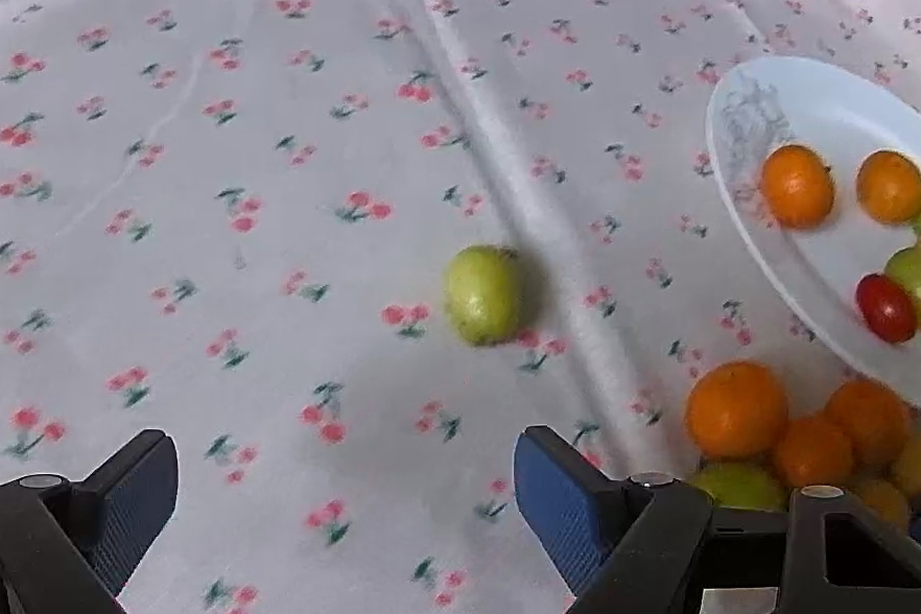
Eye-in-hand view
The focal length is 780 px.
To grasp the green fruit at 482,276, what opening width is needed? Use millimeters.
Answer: around 24 mm
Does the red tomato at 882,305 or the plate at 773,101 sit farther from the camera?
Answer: the plate
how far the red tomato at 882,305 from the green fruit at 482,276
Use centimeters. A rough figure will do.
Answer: around 17 cm
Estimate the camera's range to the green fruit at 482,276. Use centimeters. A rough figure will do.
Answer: around 24 cm
